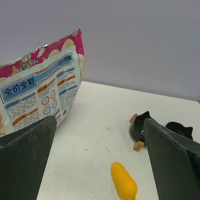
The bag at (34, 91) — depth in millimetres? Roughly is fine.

359 millimeters.

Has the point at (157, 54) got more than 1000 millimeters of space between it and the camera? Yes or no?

No.

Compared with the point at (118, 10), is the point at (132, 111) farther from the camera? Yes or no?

Yes.

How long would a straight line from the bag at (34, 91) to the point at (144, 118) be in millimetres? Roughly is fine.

449 millimeters.

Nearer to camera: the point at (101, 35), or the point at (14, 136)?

The point at (14, 136).

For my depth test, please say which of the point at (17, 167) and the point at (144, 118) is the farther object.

The point at (144, 118).

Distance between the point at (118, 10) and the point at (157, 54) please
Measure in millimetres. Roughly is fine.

268 millimeters.

